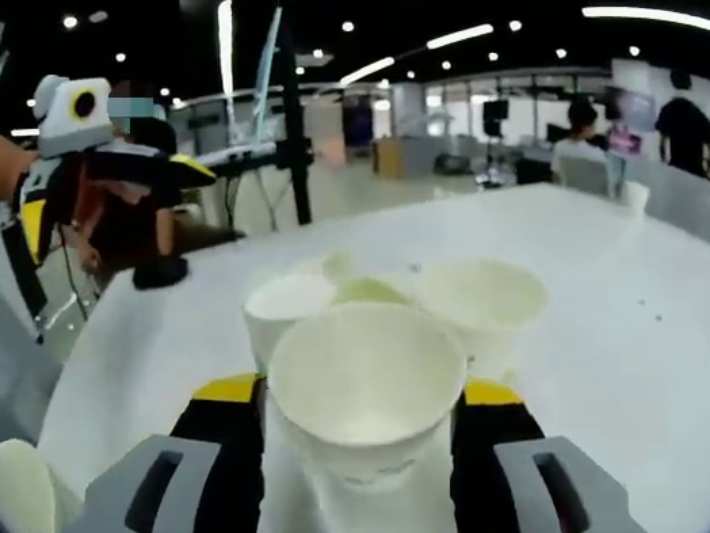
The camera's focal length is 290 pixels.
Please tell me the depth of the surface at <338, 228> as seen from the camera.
19.1 inches
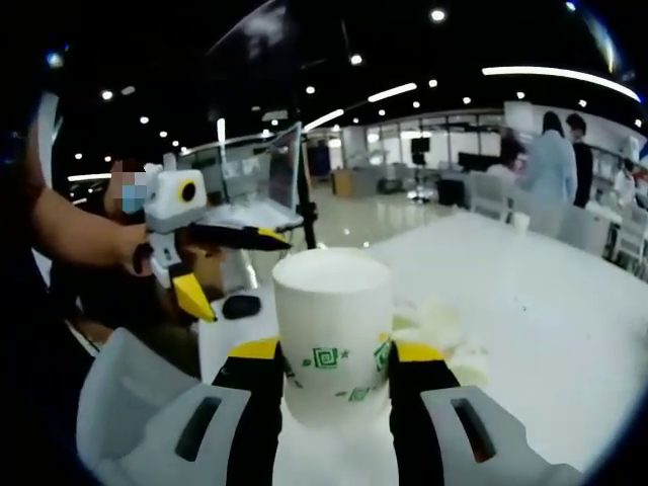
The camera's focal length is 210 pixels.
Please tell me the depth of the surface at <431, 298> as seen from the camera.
16.6 inches
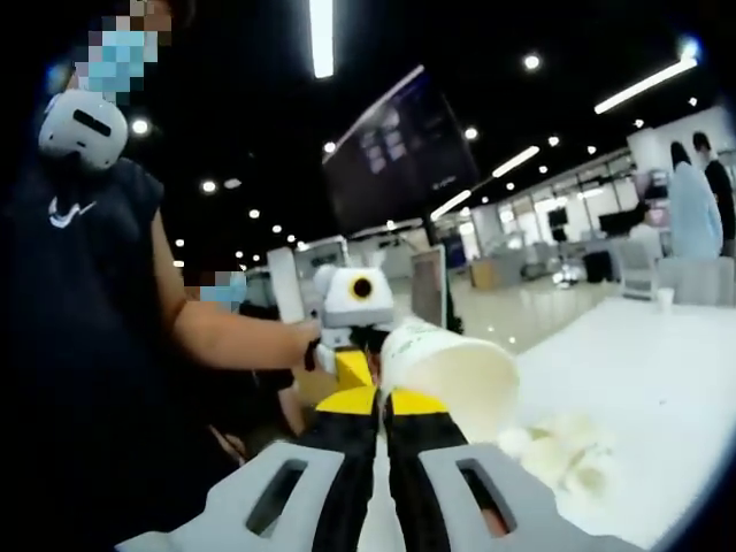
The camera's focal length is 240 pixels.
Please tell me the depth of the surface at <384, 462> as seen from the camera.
15.2 inches
